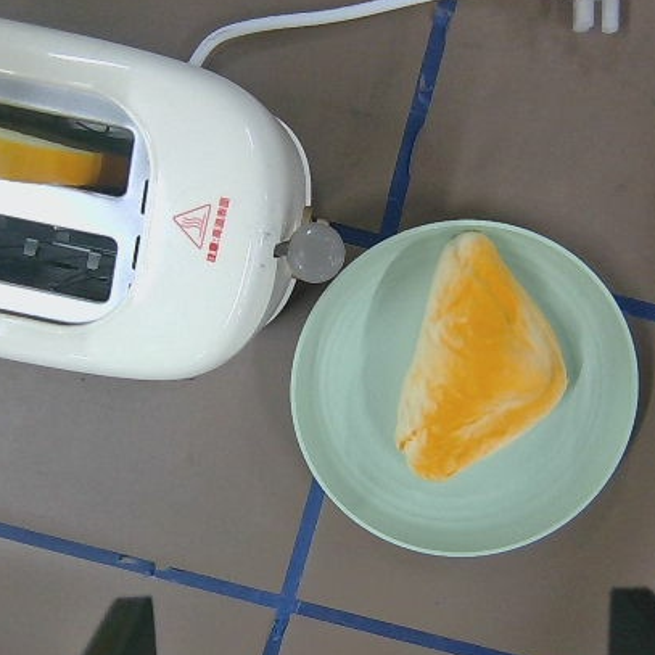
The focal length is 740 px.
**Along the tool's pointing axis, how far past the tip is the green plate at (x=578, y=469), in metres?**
0.283 m

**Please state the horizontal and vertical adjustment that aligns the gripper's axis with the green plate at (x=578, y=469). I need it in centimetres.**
right: 14.1 cm, down: 4.7 cm

